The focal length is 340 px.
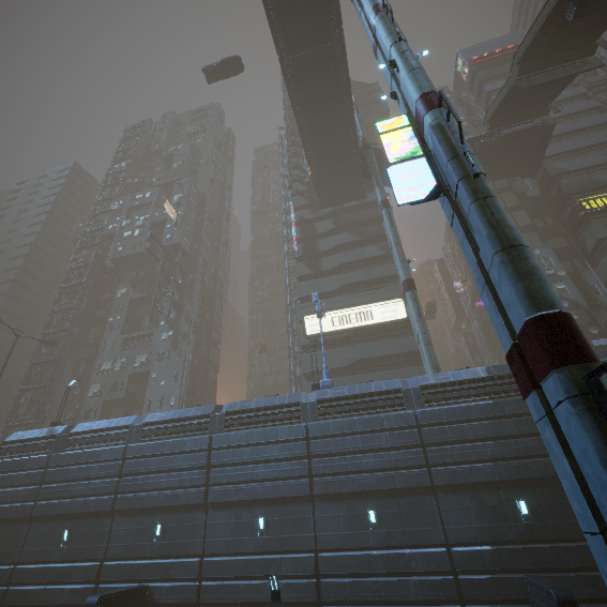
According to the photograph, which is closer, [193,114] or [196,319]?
[196,319]

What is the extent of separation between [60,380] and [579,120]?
228 ft

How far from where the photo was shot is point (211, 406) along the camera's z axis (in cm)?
2291

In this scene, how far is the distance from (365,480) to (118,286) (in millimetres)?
47827

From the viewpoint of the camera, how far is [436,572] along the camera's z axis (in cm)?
1533

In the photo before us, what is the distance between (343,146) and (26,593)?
140ft

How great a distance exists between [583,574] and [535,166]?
36706 millimetres

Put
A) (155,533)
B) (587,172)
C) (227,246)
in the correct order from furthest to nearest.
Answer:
(227,246) → (587,172) → (155,533)

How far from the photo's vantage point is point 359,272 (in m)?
38.6

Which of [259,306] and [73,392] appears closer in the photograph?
[73,392]

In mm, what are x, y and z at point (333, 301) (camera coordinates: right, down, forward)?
(3170, -287, 37481)

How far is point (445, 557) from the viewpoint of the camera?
609 inches

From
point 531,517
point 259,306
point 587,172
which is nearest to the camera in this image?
point 531,517

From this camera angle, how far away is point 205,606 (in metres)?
16.7

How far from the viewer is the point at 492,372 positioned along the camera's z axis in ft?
64.2

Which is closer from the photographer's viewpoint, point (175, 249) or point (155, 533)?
point (155, 533)

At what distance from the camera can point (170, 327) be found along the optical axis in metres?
44.8

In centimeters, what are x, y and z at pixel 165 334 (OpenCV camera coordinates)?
(-1826, 403, 4446)

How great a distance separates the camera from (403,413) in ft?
61.9

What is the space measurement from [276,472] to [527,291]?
16.1 meters

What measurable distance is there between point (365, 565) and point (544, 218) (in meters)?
37.8

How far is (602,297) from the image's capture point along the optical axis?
32.0 metres

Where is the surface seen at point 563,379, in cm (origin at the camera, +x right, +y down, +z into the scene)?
(473, 138, 649)
